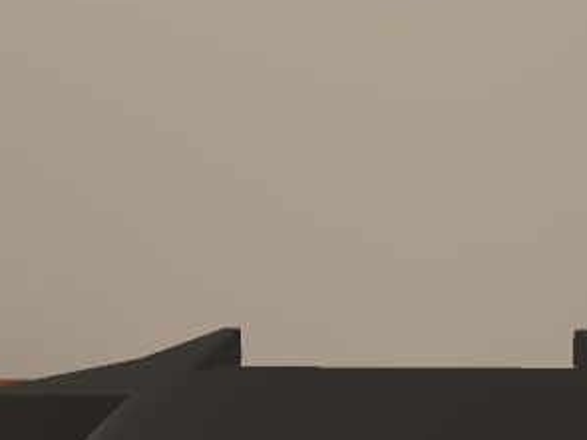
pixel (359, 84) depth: 186 millimetres.
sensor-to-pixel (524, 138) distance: 168 millimetres.
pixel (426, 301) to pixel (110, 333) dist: 76 millimetres.
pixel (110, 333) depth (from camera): 200 millimetres.
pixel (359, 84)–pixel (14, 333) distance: 103 millimetres.
